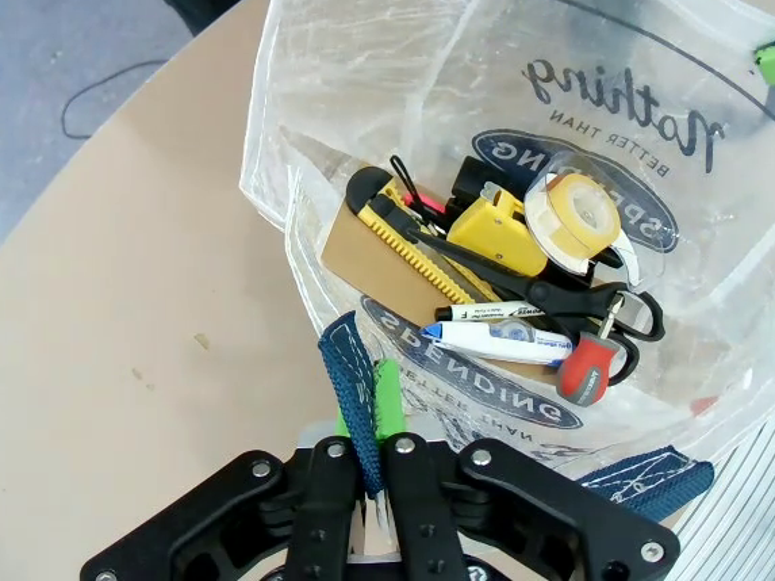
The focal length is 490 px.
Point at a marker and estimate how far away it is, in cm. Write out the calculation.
Location: (510, 340)
Edge pixels: (495, 357), (499, 324)
Apparent size = sqrt((499 - 495)^2 + (357 - 324)^2) = 33 px
True size: about 1.6 cm
Distance = focal length * true size / apparent size = 490 * 1.6 / 33 = 23.8 cm
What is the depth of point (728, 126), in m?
0.17
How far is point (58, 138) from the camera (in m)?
1.23
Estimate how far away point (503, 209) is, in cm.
19.8
